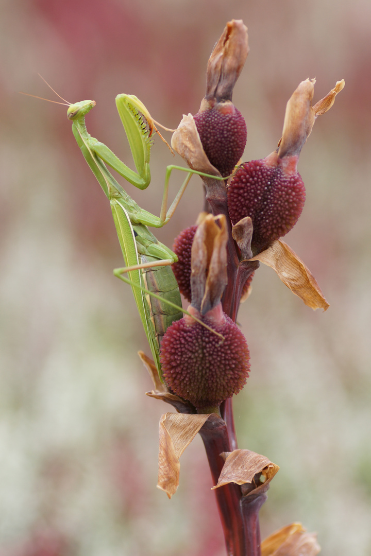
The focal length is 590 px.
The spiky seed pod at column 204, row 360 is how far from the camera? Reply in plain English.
Around 117mm.

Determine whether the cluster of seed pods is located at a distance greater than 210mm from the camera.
Nope.

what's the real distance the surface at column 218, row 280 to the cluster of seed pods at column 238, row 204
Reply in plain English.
About 19mm, straight-line.

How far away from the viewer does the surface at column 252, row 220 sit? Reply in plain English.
The surface at column 252, row 220 sits about 125mm away.

